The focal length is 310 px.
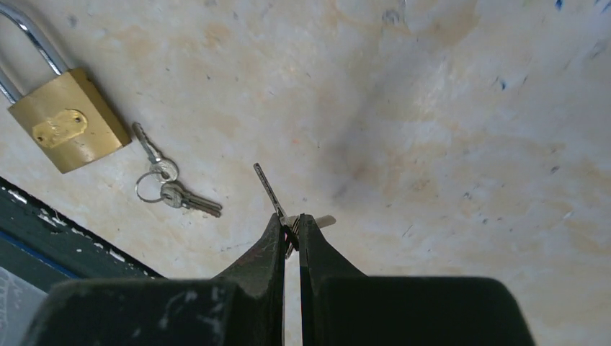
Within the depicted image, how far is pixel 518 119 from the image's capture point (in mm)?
147

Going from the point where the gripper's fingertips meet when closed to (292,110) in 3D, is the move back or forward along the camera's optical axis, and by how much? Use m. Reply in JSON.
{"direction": "forward", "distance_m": 0.020}

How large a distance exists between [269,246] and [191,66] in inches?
4.70

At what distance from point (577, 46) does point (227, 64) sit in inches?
6.23

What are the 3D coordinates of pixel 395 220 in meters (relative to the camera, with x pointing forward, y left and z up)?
(0.191, -0.055, -0.028)

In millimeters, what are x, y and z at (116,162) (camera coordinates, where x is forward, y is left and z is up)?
(216, 133, 9)

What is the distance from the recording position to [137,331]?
0.03 metres

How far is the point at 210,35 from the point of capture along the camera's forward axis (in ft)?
0.52

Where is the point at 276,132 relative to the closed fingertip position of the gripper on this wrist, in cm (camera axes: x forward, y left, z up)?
(2.9, 1.3, 4.4)

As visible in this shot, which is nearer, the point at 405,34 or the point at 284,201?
the point at 405,34

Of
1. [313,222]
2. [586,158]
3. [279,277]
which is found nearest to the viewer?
[279,277]

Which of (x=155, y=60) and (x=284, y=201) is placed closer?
(x=155, y=60)

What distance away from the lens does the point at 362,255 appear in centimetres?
21.1

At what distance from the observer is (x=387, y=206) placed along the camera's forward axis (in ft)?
0.61

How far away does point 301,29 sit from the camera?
147 millimetres

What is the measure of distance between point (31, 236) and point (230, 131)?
0.801ft

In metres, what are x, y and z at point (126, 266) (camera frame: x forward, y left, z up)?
(0.275, 0.160, -0.081)

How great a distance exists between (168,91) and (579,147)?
215 millimetres

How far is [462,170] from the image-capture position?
0.543 ft

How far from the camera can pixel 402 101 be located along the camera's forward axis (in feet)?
0.51

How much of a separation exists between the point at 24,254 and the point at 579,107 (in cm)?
43.1

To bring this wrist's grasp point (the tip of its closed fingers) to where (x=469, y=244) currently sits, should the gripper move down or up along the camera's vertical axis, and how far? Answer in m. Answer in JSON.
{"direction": "down", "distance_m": 0.022}

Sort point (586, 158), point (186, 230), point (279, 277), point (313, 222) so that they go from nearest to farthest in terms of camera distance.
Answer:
point (279, 277)
point (313, 222)
point (586, 158)
point (186, 230)

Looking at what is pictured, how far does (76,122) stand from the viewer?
18.5 cm

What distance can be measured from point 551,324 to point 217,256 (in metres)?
0.24

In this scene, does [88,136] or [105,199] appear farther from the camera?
[105,199]

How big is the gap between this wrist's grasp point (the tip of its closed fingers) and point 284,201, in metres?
0.05
